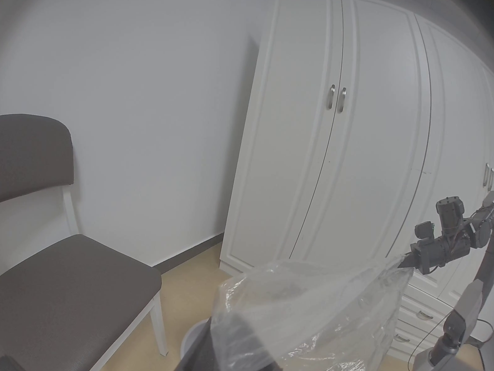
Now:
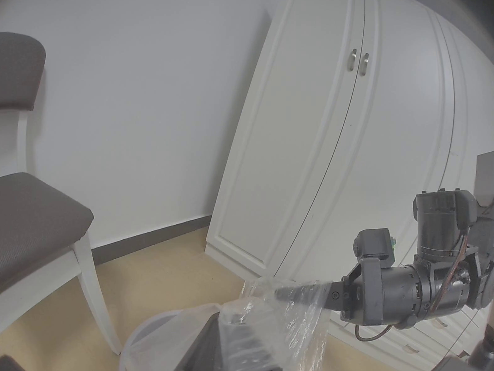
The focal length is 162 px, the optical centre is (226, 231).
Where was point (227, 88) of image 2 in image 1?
[224, 125]
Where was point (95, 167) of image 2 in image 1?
[128, 217]
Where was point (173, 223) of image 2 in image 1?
[191, 246]
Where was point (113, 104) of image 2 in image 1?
[135, 166]
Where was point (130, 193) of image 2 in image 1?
[156, 230]
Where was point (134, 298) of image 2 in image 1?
[170, 312]
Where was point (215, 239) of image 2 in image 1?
[227, 258]
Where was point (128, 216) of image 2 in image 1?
[156, 248]
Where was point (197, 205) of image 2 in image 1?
[209, 228]
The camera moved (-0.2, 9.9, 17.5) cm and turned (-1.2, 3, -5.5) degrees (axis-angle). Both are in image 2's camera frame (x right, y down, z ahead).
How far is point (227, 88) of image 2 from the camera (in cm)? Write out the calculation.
Match in image 1: (224, 125)
Lens distortion: too large to triangulate
Estimated depth ≈ 67.9 cm
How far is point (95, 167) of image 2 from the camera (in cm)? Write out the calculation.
Match in image 1: (128, 217)
Lens distortion: too large to triangulate
Estimated depth ≈ 42.8 cm
